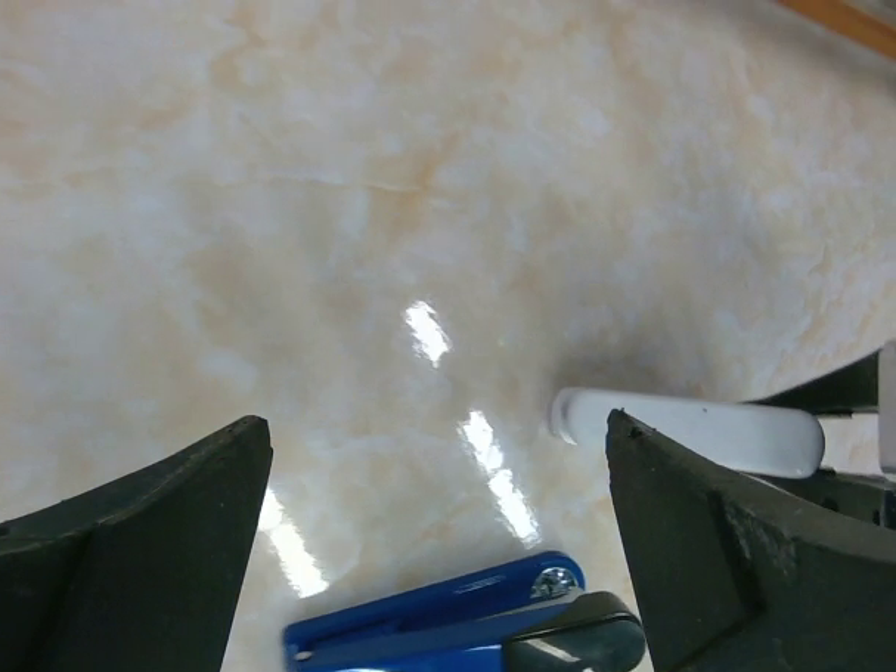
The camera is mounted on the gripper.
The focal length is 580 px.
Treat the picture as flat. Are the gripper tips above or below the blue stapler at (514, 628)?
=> Above.
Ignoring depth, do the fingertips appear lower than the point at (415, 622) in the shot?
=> No.
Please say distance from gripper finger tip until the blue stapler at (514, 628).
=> About 5.2 in.
